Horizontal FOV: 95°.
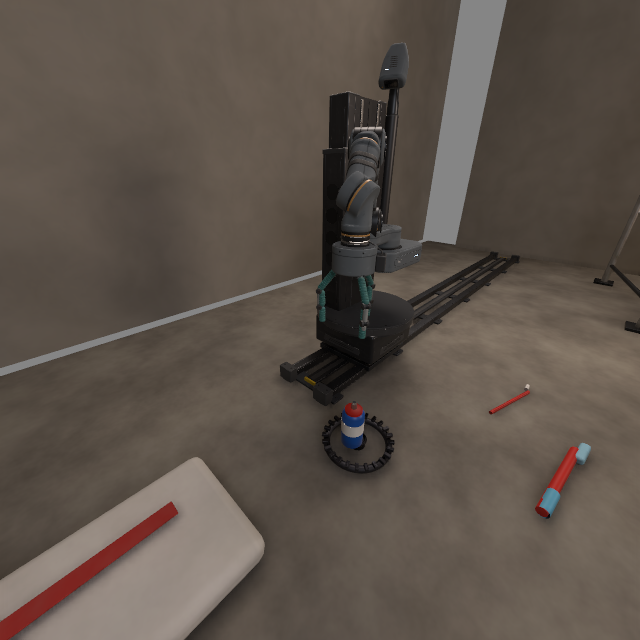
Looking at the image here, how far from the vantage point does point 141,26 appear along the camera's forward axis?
1.298 metres

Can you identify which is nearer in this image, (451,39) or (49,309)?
(49,309)

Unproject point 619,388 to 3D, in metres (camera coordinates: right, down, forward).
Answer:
(1.243, 0.284, 1.216)

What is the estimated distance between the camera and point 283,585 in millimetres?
627

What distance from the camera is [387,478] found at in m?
0.850

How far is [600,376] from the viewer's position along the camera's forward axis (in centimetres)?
128.8

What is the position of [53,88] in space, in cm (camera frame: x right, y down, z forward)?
(-106.3, -92.3, 116.9)

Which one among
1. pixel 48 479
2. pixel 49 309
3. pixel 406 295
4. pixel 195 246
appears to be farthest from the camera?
pixel 406 295

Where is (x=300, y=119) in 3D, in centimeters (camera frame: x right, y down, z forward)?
(-13.5, -138.5, 202.4)

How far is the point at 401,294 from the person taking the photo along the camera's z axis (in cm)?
215.1

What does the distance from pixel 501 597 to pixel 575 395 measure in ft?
2.955

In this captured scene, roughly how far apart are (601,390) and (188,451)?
1.602m

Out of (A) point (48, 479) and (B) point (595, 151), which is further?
(B) point (595, 151)

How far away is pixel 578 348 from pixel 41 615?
2099 millimetres

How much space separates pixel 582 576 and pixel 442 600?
1.071 ft

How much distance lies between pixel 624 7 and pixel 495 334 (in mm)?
2822

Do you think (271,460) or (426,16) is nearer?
(271,460)

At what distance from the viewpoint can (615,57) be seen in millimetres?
2303

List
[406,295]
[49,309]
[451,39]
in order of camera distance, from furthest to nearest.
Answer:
[451,39] → [406,295] → [49,309]

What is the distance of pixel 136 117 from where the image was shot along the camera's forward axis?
1.383 m

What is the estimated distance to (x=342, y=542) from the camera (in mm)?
701

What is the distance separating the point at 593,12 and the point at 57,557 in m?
4.322

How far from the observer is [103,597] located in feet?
1.818
